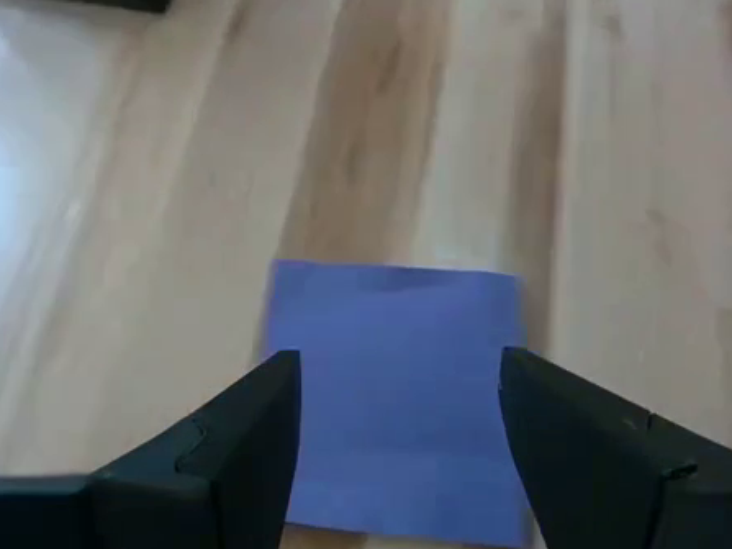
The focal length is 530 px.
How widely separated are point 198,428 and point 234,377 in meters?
0.095

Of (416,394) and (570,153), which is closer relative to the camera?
(416,394)

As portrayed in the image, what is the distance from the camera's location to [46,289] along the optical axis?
7.00 inches

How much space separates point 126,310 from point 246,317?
1.60 inches

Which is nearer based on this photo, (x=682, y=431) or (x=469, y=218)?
(x=682, y=431)

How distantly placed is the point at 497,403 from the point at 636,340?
0.047 metres

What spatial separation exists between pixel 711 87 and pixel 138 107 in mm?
209

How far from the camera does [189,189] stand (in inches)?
7.41

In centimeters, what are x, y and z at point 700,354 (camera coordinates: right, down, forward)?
(9.8, 2.4, 15.6)

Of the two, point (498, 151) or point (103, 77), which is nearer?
point (498, 151)

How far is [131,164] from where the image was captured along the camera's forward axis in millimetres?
194

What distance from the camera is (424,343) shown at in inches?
6.25

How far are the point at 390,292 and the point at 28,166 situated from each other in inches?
5.70

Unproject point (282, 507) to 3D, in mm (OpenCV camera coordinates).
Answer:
(-14, 38, 87)

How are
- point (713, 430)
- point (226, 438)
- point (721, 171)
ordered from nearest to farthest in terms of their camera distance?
1. point (226, 438)
2. point (713, 430)
3. point (721, 171)

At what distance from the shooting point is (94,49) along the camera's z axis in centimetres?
21.4

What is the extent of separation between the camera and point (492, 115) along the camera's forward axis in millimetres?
190

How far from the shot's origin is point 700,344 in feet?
0.514

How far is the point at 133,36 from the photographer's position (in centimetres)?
21.5

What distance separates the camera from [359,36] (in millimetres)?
207

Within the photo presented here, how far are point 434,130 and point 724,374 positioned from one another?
0.119 metres

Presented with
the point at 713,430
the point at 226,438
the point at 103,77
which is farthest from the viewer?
the point at 103,77

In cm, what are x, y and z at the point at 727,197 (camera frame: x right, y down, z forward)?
(11.7, -2.5, 17.2)
